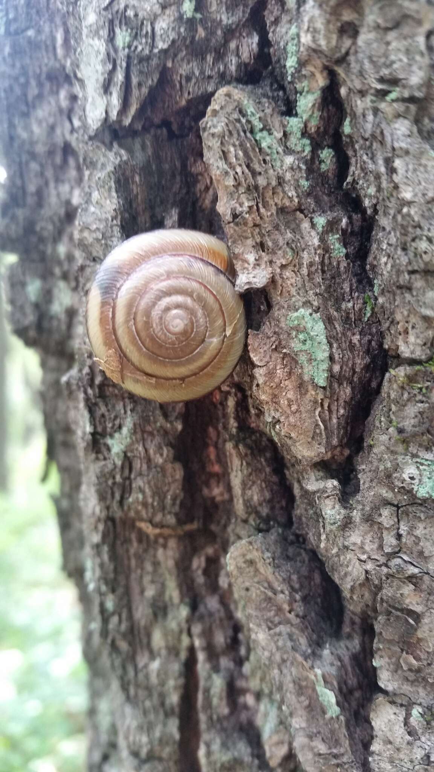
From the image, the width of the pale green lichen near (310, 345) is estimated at 0.6 cm.
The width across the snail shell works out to 2.5 cm.
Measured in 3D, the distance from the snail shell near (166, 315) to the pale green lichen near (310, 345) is 2.3 cm.
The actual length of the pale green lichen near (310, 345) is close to 1.3 cm.
